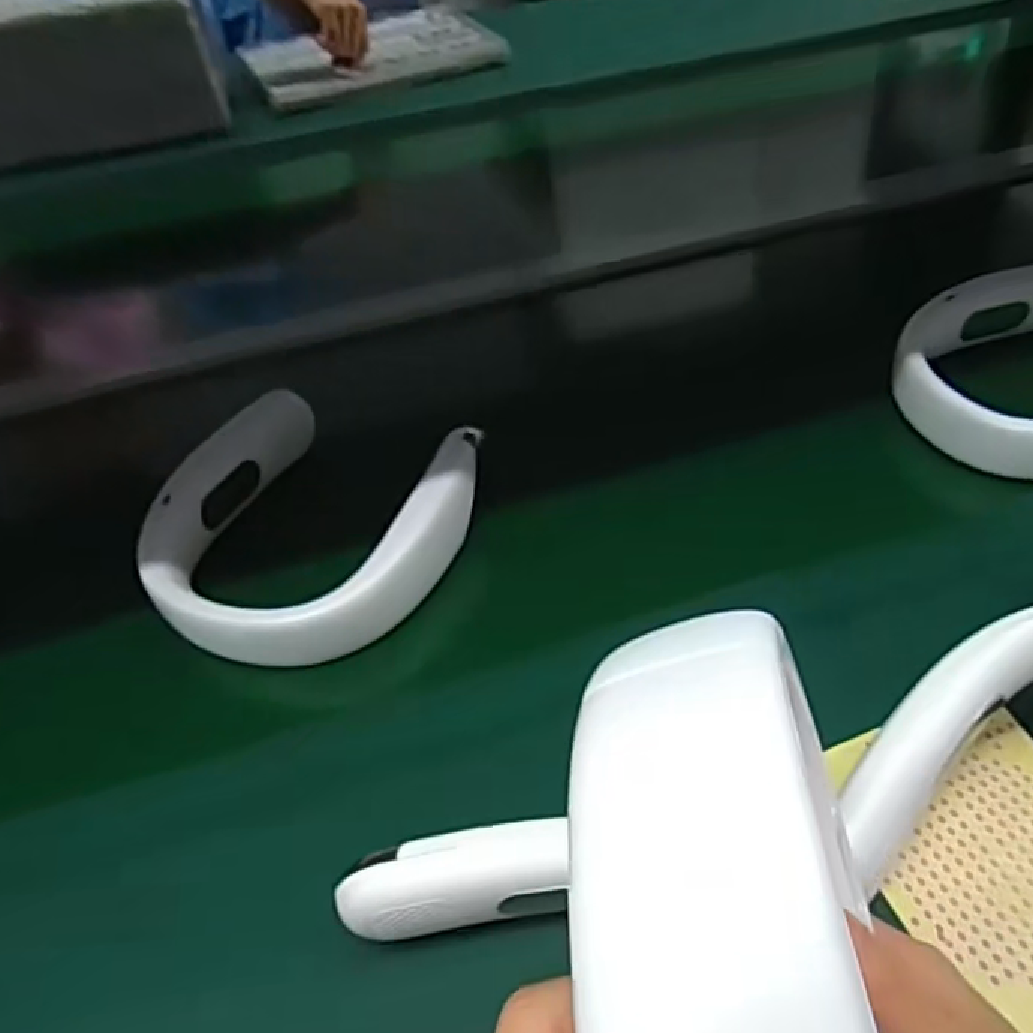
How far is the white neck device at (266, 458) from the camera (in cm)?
56.3
